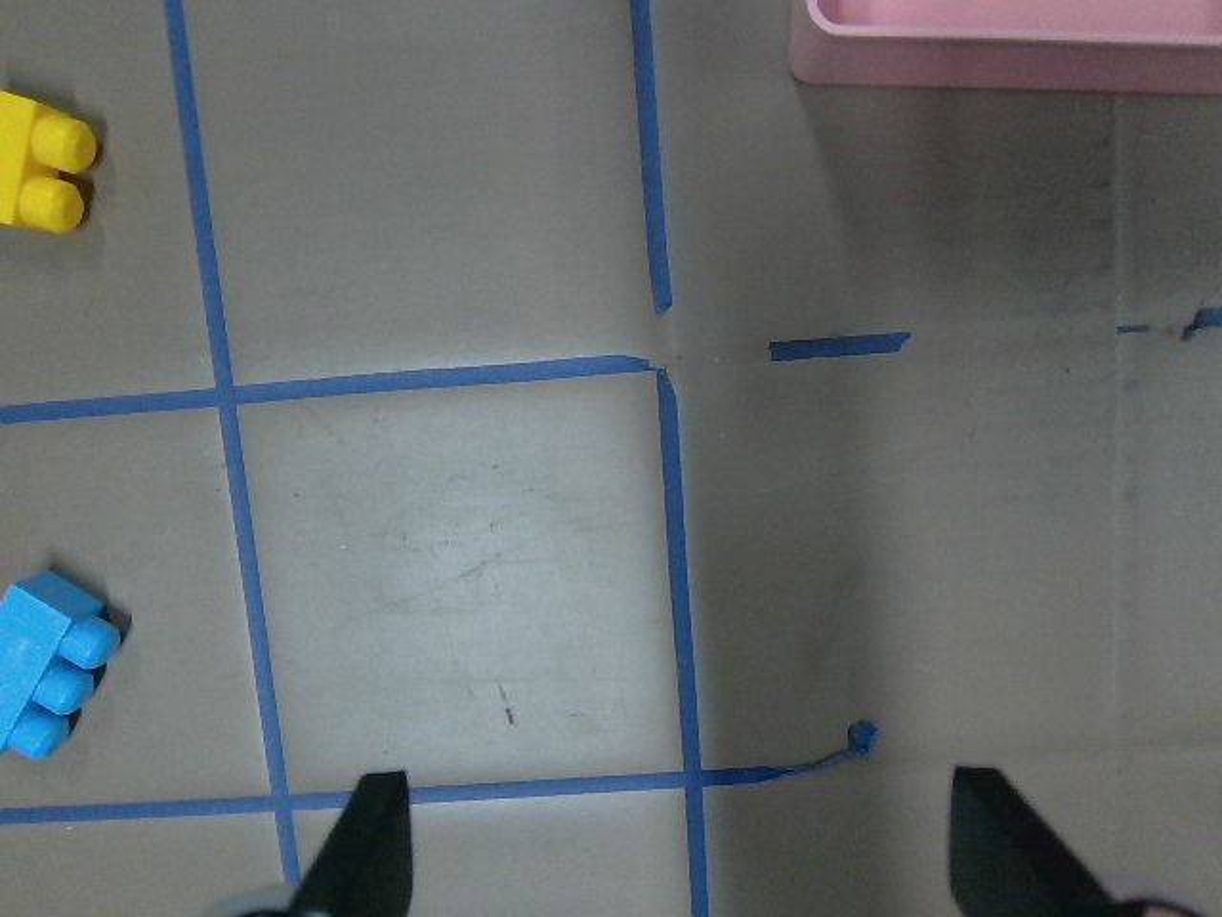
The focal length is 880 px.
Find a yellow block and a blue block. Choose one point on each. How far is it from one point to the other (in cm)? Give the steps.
Yellow block: pixel (44, 144), depth ≈ 44.6 cm
Blue block: pixel (58, 639), depth ≈ 48.0 cm
Difference across the image ≈ 25.8 cm
Depth difference = 48.0 − 44.6 = 3.4 cm
Distance = √(difference across the image² + depth difference²) = √(25.8² + 3.4²) = 26.0 cm
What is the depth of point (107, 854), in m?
0.53
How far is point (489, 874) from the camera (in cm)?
52.0
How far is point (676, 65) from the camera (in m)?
0.46
